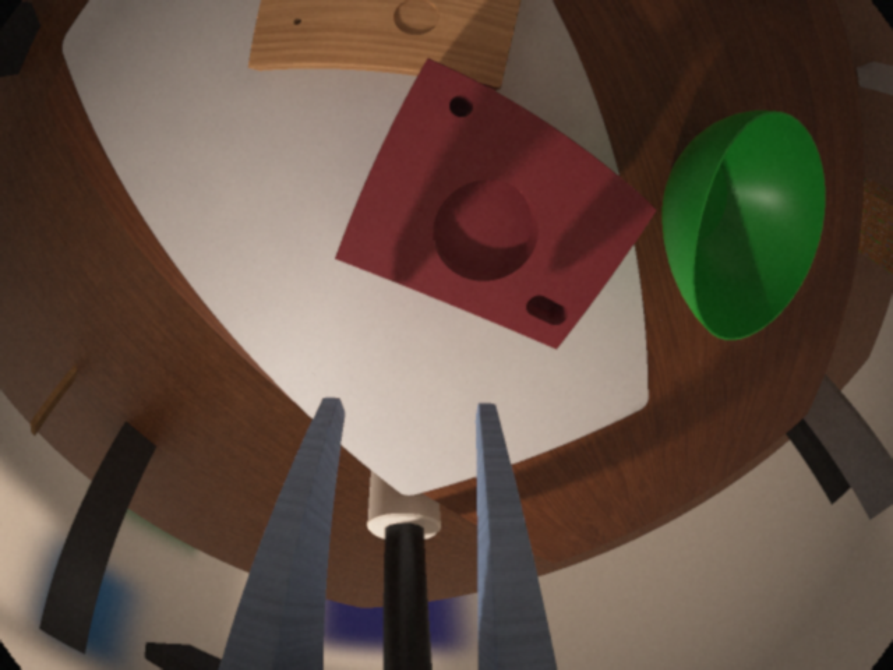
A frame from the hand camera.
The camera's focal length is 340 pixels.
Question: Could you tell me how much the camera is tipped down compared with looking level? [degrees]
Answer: 55°

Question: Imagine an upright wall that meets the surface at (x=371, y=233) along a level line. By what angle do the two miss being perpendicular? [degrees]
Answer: 0°

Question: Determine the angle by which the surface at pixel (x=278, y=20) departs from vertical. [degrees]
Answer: 90°

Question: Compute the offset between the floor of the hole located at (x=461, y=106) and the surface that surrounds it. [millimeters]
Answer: 11 millimeters

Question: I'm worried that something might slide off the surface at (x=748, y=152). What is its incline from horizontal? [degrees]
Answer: 54°

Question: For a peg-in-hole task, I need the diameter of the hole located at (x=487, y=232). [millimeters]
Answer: 36 millimeters

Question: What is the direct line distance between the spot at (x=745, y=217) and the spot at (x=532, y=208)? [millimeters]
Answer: 197 millimeters

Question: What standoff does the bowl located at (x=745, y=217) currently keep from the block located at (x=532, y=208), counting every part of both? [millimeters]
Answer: 28 millimeters

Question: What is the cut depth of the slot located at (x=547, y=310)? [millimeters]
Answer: 12 millimeters

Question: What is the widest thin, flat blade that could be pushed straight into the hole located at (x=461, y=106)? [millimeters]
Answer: 7 millimeters

